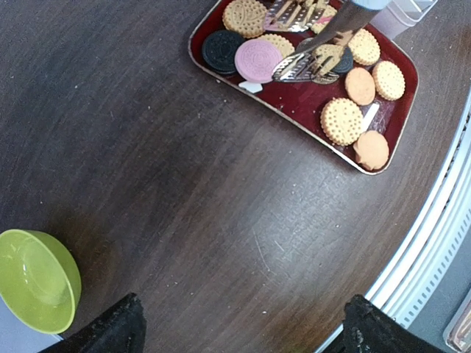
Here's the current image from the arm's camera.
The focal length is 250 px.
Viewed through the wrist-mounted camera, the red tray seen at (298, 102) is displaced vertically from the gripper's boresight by 6.5 cm up.
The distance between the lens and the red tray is 23.3 cm.
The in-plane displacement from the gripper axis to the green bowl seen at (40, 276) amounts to 22.9 cm left and 9.1 cm down.
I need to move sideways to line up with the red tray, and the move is 5.3 cm right.
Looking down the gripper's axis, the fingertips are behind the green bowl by 7.6 cm.
